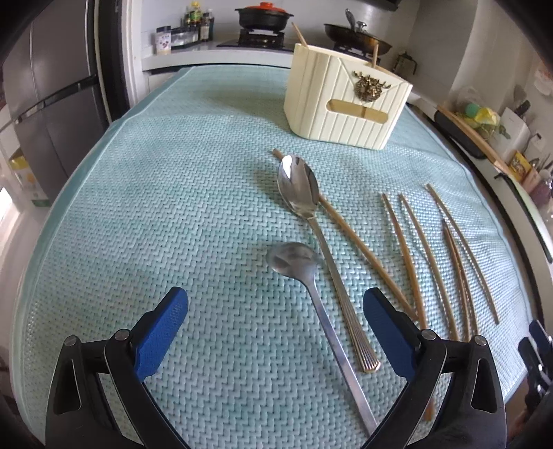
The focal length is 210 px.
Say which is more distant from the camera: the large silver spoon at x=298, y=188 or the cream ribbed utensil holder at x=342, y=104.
cream ribbed utensil holder

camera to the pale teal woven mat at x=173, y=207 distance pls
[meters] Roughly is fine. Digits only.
0.18

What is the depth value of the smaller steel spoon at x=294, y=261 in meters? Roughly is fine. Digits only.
0.15

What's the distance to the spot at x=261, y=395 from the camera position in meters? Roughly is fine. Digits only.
0.10

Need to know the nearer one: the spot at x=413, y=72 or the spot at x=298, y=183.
spot at x=298, y=183

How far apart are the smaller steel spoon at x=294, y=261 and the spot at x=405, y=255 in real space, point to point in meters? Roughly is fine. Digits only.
0.11

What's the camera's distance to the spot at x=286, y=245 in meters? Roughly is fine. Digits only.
0.16

